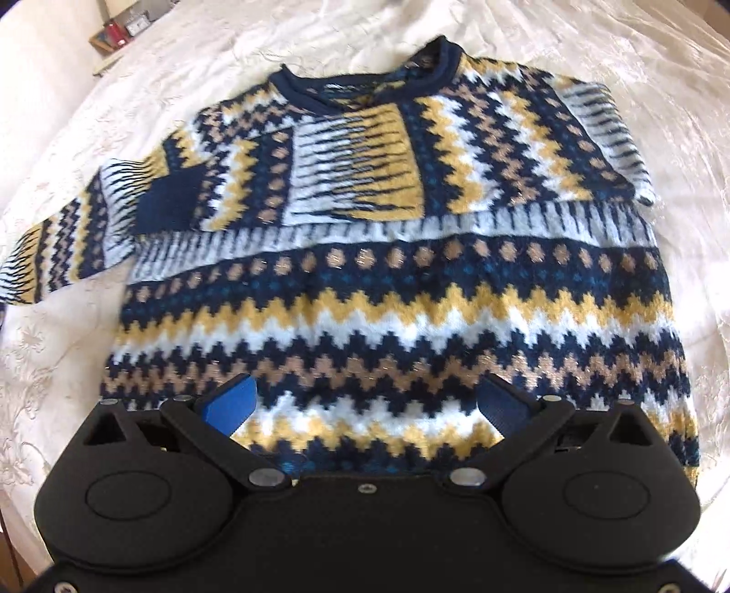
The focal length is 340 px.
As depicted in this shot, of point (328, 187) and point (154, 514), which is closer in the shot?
point (154, 514)

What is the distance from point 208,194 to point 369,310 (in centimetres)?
16.3

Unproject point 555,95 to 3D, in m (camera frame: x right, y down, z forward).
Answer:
(0.161, -0.178, 0.221)

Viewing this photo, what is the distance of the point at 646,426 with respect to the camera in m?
0.061

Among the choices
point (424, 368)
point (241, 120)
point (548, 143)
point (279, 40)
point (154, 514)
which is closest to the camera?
point (154, 514)

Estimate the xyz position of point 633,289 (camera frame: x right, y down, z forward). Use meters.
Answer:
(0.161, -0.006, 0.161)

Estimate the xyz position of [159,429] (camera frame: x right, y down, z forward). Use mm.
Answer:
(-57, 35, 74)

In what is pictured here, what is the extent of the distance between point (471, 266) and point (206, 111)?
310 mm

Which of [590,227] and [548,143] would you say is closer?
[590,227]

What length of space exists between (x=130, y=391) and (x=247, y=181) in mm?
173

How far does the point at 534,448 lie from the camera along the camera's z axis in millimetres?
64

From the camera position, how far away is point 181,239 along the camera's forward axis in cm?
22.3

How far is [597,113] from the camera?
0.204m

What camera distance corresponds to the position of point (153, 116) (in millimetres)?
326

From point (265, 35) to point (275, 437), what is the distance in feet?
1.683

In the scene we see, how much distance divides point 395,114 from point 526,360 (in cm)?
20.2

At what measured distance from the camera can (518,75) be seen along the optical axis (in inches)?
9.31

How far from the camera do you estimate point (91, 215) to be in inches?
10.40

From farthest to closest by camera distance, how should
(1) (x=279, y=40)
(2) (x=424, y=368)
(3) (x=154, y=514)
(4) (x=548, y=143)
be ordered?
(1) (x=279, y=40) → (4) (x=548, y=143) → (2) (x=424, y=368) → (3) (x=154, y=514)

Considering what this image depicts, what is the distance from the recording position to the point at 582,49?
25.2cm

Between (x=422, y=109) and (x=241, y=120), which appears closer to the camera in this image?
(x=422, y=109)

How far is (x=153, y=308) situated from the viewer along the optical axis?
0.203 m

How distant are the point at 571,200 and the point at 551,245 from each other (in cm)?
3.8
